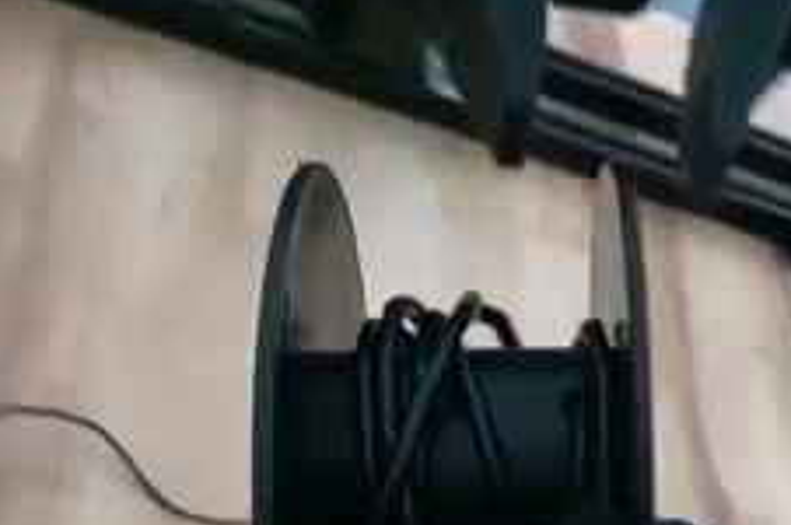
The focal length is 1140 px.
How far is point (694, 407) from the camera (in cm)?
54.2
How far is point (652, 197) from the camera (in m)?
0.62
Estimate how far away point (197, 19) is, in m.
0.51
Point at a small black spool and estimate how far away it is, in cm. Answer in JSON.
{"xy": [435, 488], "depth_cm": 11.8}
